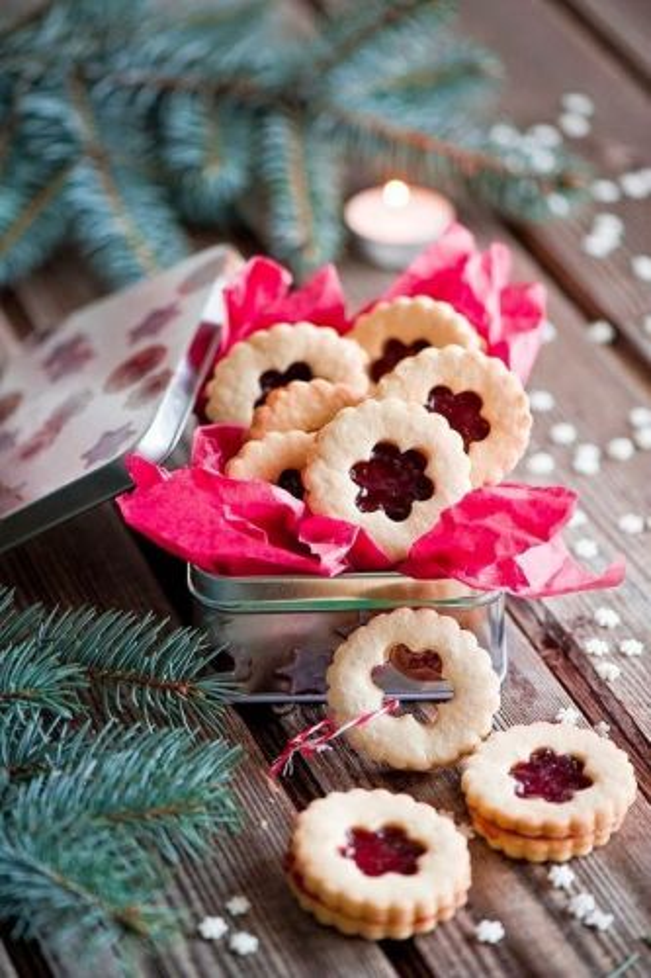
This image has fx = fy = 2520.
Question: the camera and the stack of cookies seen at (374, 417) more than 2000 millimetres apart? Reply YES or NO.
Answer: NO

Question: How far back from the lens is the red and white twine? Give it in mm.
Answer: 758 millimetres

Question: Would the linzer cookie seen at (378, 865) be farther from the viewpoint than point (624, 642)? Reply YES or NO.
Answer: NO

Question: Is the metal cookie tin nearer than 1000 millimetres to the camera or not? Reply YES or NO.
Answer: YES

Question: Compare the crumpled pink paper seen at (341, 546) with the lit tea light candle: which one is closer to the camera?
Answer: The crumpled pink paper

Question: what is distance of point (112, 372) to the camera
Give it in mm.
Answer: 844 millimetres

